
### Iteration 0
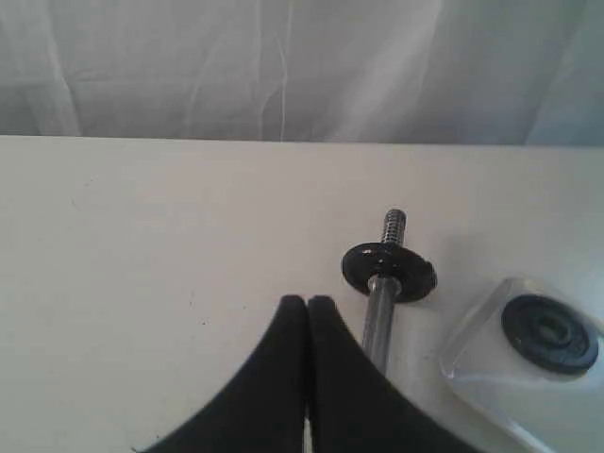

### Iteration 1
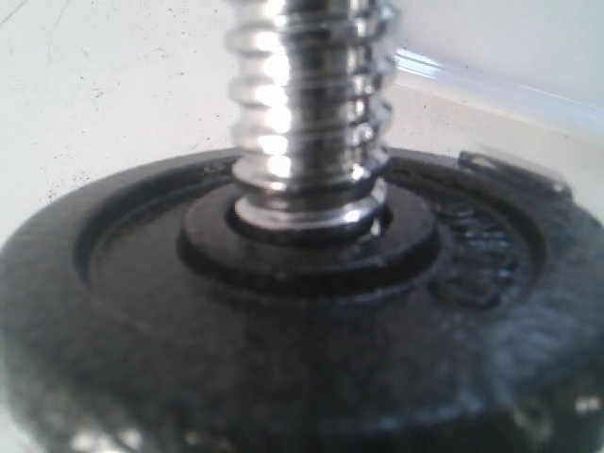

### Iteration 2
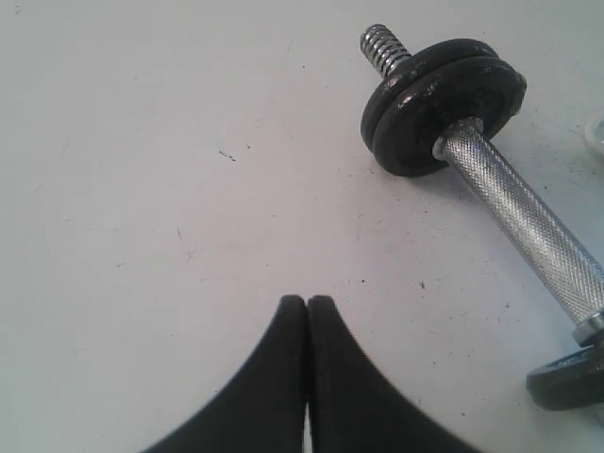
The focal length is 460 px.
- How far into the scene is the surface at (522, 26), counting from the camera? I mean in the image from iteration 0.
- Approximately 63.2 cm.
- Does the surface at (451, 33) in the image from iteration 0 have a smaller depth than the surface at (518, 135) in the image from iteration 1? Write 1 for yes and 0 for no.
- 0
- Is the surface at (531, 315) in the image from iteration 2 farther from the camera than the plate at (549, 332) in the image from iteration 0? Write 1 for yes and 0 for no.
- 0
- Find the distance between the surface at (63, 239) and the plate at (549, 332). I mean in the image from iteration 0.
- Approximately 52.3 cm.
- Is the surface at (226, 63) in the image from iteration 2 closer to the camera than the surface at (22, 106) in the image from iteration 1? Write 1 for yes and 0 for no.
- 0
